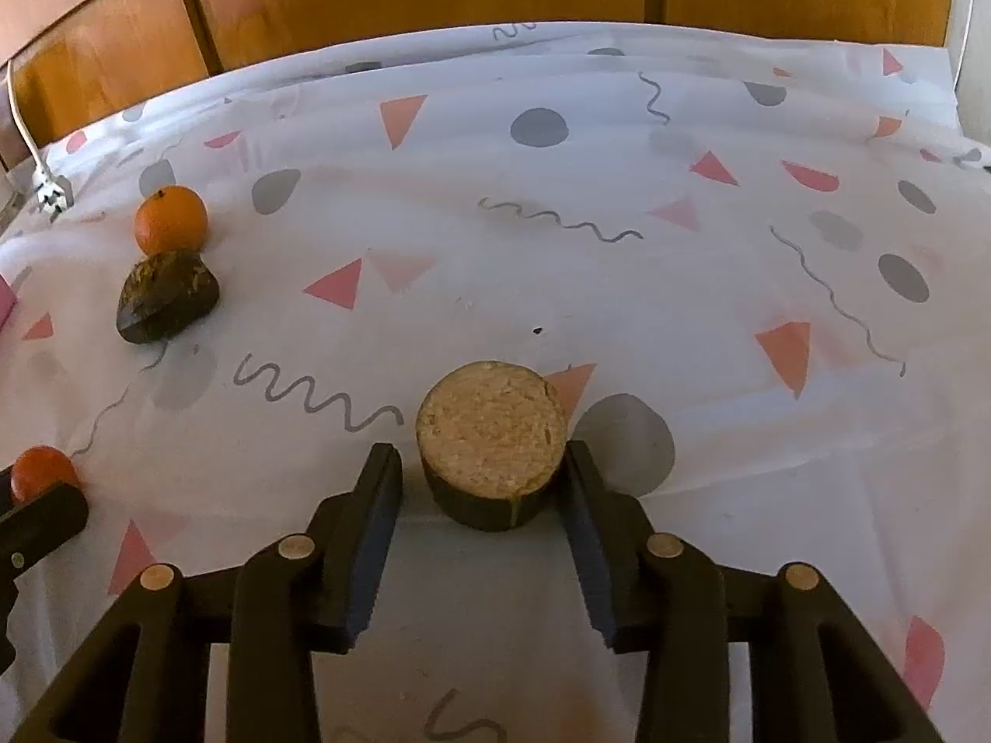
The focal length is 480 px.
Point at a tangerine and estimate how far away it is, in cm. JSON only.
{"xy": [172, 218], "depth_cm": 18.7}
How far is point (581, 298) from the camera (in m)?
0.159
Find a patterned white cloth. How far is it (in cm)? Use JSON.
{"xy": [798, 327], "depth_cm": 14.0}
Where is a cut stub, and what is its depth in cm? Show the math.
Pixel: (492, 425)
Endpoints: (465, 524), (509, 363)
Apparent size = sqrt((509 - 465)^2 + (524 - 363)^2) = 167 px
Real size: about 3.9 cm
Depth = focal length * real size / apparent size = 480 * 3.9 / 167 = 11.2 cm
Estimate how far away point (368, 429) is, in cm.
13.4
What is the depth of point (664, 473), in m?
0.115
